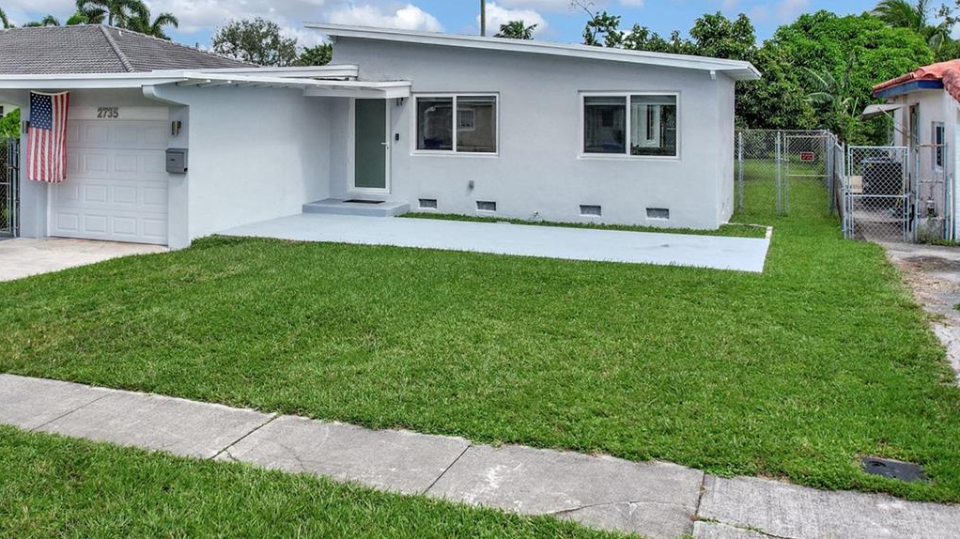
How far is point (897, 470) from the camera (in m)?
4.50
